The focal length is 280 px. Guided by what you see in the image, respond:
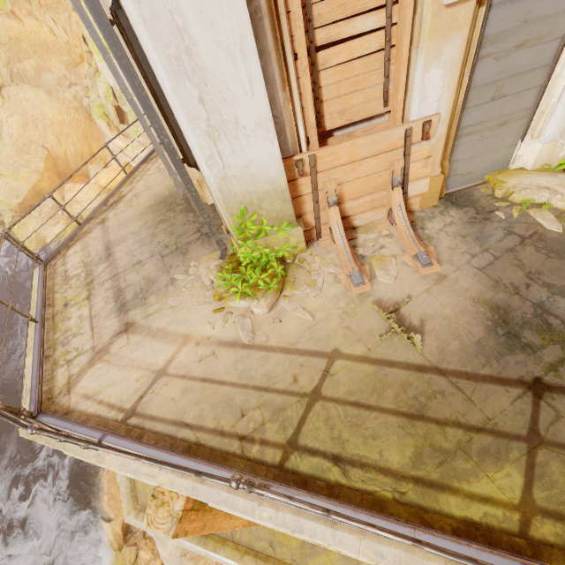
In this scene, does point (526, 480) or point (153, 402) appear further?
point (153, 402)

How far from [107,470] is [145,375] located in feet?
34.1

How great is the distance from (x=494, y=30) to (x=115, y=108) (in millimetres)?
23204

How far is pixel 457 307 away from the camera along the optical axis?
3754 mm

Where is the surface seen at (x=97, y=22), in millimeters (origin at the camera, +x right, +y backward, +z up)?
(-1683, -2570, 2365)

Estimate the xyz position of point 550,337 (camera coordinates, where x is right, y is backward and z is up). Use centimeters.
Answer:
(312, -329, -64)

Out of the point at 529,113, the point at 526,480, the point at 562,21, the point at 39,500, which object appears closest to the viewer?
the point at 526,480

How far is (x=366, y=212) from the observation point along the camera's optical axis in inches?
191

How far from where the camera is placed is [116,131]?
21562 millimetres

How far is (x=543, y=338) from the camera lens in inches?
130

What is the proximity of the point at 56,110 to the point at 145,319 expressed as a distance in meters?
25.1

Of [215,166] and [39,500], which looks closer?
[215,166]

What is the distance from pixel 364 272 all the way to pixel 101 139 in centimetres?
2787

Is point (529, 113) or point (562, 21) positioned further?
point (529, 113)

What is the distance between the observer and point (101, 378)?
4.29 meters

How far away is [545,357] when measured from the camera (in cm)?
317

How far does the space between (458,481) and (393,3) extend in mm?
5040

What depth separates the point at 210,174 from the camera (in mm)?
3670

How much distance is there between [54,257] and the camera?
657 centimetres

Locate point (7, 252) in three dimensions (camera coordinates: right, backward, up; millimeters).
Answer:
(-24838, -25516, 2671)

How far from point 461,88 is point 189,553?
38.0 feet

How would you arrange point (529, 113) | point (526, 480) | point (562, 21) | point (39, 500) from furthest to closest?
point (39, 500) > point (529, 113) > point (562, 21) > point (526, 480)

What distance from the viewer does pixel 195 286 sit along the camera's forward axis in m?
5.04
